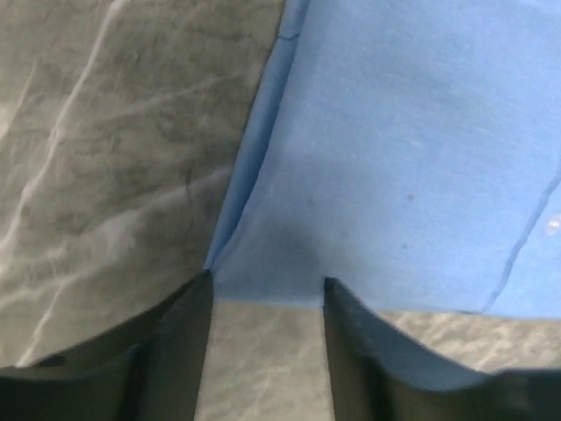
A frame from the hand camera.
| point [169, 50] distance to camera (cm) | 12.1 |
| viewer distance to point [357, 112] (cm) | 14.9 |
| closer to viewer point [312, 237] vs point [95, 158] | point [95, 158] |
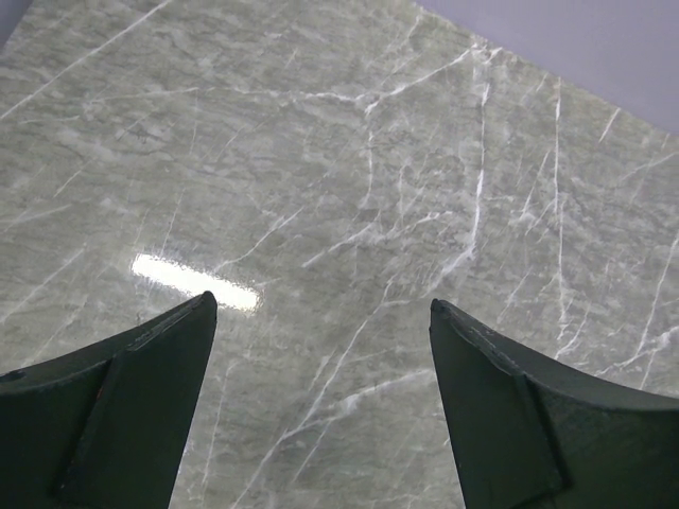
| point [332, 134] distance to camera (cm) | 41.8 |
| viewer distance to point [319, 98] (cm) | 42.2 |
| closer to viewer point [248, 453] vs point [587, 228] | point [248, 453] |
